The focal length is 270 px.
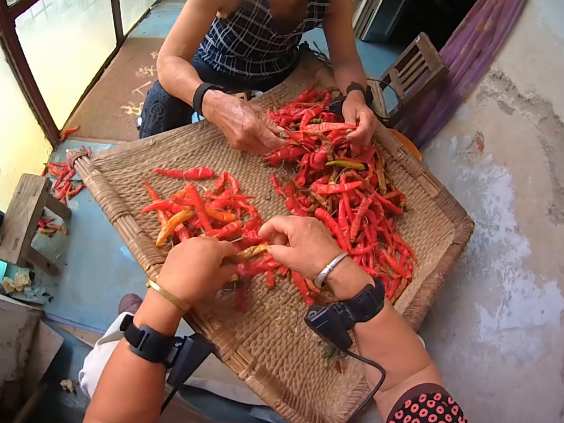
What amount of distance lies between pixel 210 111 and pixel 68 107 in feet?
3.10

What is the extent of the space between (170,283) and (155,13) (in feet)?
6.46

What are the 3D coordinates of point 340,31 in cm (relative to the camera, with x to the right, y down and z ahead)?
(16.7, -45.4, 57.6)

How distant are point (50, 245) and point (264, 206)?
2.427ft

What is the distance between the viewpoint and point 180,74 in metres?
0.44

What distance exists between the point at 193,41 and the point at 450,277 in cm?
92.3

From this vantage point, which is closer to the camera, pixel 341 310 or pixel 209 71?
pixel 341 310

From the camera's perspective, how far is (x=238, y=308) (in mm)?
391

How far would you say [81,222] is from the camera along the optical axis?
719 mm

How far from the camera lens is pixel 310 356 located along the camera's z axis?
0.41m

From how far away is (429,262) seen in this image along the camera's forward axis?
0.57m

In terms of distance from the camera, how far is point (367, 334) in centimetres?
29.8

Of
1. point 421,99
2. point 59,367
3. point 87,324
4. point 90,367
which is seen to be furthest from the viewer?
point 421,99

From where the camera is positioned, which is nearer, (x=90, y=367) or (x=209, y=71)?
(x=90, y=367)

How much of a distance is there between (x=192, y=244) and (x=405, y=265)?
18.77 inches

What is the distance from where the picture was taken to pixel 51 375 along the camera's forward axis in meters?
0.45

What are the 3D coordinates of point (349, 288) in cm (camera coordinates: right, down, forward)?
(7.8, 8.5, 29.2)

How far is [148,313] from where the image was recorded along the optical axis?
249 mm

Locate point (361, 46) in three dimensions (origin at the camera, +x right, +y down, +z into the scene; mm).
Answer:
(687, -1305, 1844)

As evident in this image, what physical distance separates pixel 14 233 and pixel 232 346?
0.68 metres

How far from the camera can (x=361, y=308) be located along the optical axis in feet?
0.95

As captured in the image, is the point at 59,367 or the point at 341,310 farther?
the point at 59,367

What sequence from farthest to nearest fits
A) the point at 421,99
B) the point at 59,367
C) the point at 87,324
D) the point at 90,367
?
the point at 421,99 > the point at 87,324 > the point at 59,367 > the point at 90,367
